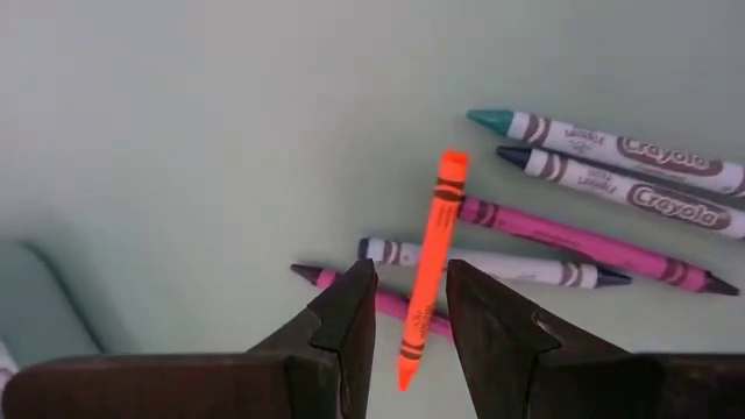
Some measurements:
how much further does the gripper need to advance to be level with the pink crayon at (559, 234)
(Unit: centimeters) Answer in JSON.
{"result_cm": 1.8}
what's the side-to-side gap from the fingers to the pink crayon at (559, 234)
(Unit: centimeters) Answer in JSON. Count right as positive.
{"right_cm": 5.0}
